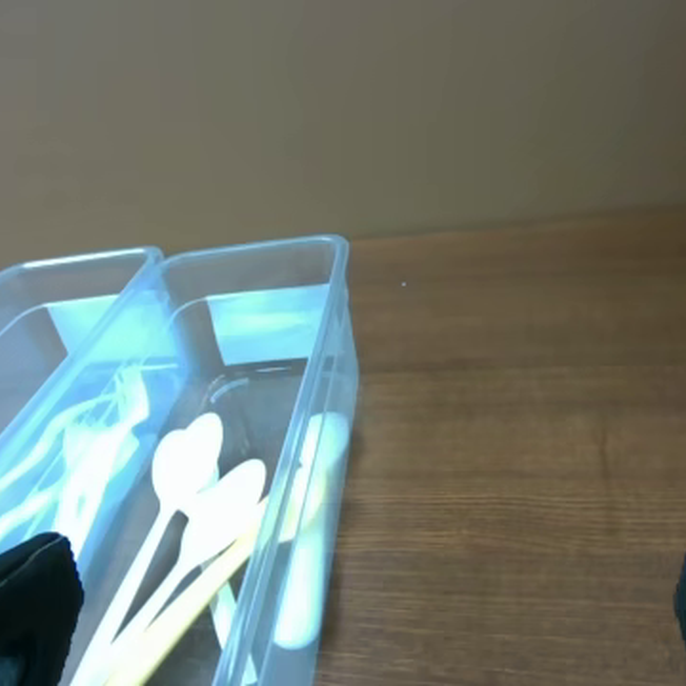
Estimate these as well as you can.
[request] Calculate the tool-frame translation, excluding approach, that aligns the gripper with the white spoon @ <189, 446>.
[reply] It's 11.7 centimetres left and 14.5 centimetres down.
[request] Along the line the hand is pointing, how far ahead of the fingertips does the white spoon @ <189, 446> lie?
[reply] Still 24.5 centimetres.
